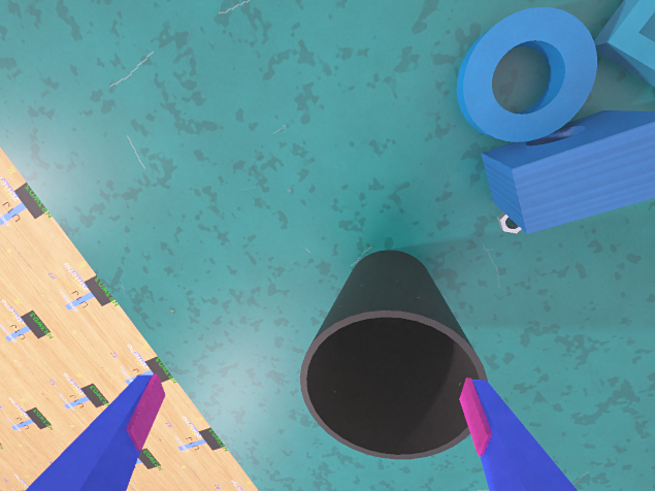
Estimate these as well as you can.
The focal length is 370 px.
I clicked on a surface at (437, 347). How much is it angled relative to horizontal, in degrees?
83

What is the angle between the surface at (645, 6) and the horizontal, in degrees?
0

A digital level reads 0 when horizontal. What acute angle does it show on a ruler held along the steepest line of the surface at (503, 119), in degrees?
0

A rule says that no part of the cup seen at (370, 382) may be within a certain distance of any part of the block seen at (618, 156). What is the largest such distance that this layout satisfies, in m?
0.048

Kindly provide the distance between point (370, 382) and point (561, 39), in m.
0.192

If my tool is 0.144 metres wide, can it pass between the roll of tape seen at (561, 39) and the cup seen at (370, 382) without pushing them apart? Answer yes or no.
no

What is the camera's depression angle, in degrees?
67

